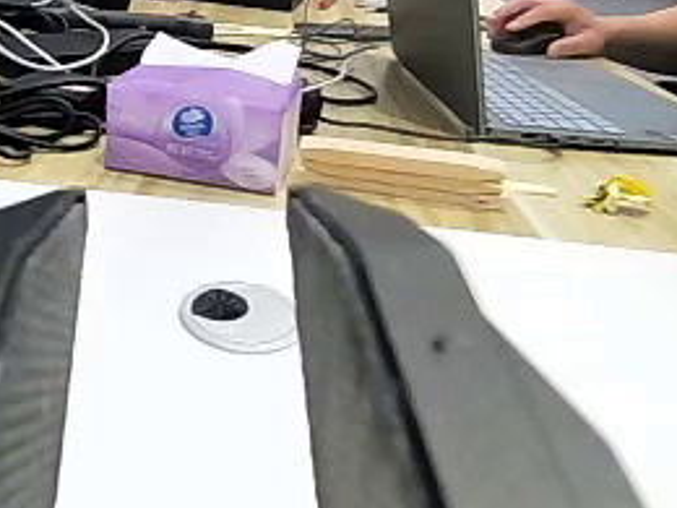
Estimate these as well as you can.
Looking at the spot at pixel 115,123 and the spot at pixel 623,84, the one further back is the spot at pixel 623,84.
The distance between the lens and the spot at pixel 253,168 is 506 millimetres.
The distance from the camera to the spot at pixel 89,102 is 578 millimetres.
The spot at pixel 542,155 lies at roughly 677 millimetres from the camera.
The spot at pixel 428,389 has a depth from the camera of 67 millimetres.
